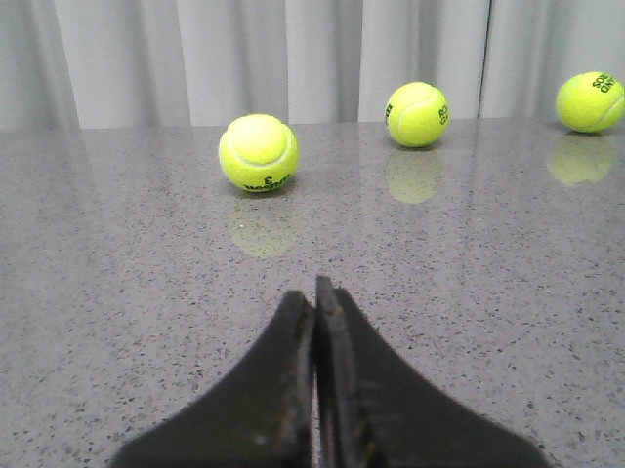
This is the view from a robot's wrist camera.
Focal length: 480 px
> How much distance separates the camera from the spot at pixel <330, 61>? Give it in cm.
62.2 centimeters
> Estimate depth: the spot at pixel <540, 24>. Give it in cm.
61.6 centimeters
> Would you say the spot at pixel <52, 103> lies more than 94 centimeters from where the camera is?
No
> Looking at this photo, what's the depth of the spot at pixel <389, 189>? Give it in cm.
42.8 centimeters
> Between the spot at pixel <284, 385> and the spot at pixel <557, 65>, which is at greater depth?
The spot at pixel <557, 65>
